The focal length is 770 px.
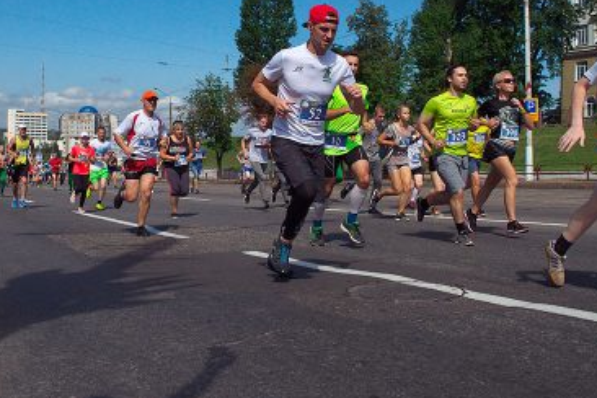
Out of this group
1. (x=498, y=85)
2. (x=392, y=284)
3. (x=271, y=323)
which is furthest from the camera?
(x=498, y=85)

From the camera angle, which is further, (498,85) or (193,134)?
(193,134)

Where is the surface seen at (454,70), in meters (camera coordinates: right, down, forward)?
(1.72, -1.42, 8.54)

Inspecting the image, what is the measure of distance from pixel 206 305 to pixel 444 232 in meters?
5.17

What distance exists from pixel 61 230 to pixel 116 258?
3628 mm

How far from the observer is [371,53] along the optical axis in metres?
62.5

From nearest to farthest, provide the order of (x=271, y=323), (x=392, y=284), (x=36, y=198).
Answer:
(x=271, y=323) → (x=392, y=284) → (x=36, y=198)

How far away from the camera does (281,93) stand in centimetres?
621

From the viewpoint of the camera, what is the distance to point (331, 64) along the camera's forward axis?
244 inches

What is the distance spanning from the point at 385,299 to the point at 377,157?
28.5ft

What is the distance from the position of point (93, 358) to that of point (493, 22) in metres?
54.1

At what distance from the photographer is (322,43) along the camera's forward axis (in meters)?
6.02

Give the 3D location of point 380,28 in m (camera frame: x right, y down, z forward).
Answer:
(6.78, -14.05, 63.11)

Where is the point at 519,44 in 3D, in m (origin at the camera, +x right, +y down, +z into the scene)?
(15.08, -10.57, 53.06)

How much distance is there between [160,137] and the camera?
10.6m

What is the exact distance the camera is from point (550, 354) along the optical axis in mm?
3601

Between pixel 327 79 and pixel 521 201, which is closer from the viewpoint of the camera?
pixel 327 79

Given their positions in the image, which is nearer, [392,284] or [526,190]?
[392,284]

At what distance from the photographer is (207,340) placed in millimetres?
3964

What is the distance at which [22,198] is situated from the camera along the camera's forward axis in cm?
1783

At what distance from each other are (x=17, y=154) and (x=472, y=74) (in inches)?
1634

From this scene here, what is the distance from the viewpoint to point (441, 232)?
31.0ft

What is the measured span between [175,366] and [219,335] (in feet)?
1.85
